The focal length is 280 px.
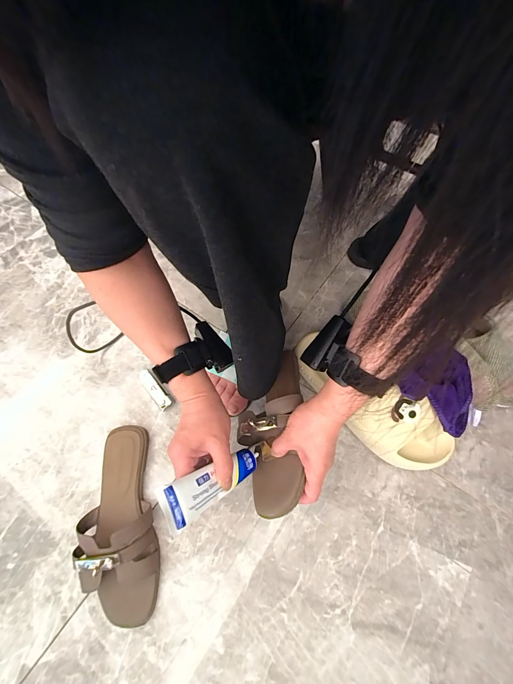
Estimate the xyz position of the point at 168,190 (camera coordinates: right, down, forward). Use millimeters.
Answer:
(-49, -84, 154)

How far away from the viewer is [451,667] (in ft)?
1.080

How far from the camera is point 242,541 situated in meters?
0.383

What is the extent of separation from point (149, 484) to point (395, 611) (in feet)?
1.189

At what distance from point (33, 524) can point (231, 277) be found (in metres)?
0.465

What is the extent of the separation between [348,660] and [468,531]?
0.224 metres

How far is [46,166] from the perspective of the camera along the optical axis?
19.2cm

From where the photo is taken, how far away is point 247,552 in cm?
37.8

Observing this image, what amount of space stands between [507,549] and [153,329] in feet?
1.773

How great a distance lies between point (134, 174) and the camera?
0.147 m

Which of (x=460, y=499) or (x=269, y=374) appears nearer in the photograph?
(x=269, y=374)

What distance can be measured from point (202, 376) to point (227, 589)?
28.4 centimetres

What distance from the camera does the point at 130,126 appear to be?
0.404 ft

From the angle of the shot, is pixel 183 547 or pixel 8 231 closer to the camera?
pixel 183 547

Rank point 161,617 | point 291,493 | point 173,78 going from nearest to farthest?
point 173,78 → point 291,493 → point 161,617

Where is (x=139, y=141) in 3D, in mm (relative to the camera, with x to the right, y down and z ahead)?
(-54, -92, 128)

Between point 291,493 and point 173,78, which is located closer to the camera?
point 173,78

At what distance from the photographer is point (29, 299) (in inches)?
21.85

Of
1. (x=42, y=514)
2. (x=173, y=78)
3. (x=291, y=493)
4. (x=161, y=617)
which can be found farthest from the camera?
(x=42, y=514)

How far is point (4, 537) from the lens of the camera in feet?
1.265

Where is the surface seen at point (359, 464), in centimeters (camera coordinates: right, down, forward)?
(15.6, 18.5, 42.1)

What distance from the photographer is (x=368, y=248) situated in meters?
0.561

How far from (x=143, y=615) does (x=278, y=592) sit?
0.551 ft
